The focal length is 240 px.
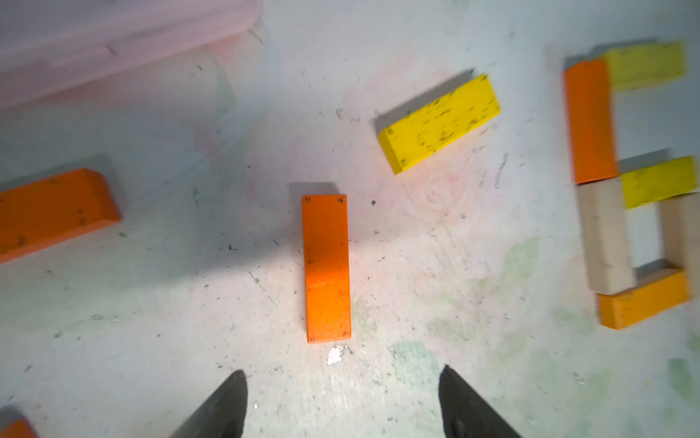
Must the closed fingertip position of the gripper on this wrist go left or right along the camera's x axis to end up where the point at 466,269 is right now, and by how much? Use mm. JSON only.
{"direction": "right", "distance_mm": 96}

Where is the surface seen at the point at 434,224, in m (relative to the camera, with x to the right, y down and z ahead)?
(0.068, -0.007, 0.182)

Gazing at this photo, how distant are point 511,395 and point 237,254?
0.239 m

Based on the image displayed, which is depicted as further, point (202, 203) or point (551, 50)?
point (551, 50)

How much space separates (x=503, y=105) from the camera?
191 millimetres

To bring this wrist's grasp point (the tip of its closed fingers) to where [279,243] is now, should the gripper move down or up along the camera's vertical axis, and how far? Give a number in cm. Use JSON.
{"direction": "up", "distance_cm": 4.5}

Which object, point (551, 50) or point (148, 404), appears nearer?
point (148, 404)

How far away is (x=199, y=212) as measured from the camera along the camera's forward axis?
151 mm

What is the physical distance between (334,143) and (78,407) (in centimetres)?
21.2

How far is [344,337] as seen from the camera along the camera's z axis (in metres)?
0.158

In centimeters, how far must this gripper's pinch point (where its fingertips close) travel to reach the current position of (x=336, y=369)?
8.5

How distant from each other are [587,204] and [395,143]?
0.175 m

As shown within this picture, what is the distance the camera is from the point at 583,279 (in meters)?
0.212

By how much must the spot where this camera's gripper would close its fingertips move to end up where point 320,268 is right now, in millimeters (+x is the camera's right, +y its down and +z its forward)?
(-14, -30, 57)

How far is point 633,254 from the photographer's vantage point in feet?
0.726

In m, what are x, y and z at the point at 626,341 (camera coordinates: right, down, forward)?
(0.262, 0.091, 0.225)

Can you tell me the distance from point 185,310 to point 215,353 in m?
0.032

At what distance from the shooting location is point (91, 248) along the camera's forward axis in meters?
0.141

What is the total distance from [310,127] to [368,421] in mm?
196

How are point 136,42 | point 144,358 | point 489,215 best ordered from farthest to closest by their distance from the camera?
point 489,215
point 144,358
point 136,42

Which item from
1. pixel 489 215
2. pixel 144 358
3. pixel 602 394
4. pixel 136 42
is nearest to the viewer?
pixel 136 42

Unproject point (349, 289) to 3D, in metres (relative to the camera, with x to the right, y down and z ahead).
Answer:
(0.005, 0.033, 0.157)

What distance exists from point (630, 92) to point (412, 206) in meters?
0.227

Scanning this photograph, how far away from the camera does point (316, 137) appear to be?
0.163m

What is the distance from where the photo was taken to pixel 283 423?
165 millimetres

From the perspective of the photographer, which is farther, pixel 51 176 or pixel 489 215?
pixel 489 215

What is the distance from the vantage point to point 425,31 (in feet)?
0.577
